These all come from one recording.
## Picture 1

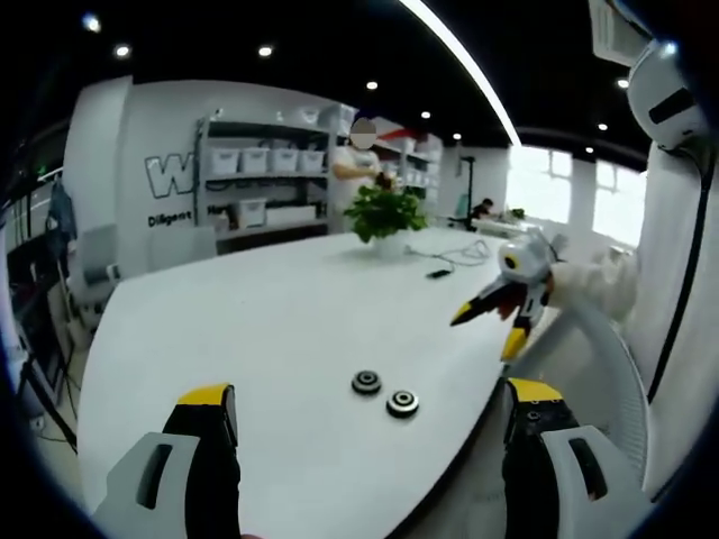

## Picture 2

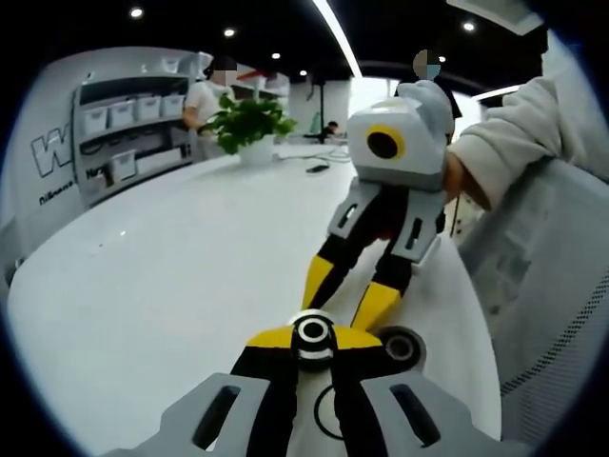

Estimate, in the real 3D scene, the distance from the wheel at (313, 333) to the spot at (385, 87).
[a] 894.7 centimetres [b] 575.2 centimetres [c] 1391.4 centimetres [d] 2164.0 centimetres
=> [b]
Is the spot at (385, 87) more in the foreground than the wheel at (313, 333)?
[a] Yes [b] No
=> [b]
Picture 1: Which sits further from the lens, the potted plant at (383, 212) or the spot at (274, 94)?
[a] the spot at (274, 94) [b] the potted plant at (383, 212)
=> [a]
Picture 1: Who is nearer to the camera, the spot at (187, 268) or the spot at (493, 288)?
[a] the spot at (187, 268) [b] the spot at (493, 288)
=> [b]
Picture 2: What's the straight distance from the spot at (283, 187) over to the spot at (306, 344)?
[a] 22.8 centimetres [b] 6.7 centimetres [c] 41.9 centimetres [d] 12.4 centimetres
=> [c]
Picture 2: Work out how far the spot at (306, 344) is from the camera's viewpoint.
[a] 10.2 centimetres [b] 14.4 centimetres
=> [a]
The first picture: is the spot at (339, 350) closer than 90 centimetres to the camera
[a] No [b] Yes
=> [b]
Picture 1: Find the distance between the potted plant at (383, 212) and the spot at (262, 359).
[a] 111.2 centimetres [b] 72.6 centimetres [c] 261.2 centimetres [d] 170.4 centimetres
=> [b]
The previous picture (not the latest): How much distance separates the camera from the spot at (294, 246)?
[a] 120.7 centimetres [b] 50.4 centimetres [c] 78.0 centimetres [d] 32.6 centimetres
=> [a]
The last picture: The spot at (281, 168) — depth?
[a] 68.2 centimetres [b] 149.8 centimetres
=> [a]
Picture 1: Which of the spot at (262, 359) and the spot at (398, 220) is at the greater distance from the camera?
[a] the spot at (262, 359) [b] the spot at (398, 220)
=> [b]
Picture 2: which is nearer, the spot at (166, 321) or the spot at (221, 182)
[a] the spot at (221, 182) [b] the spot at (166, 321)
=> [b]
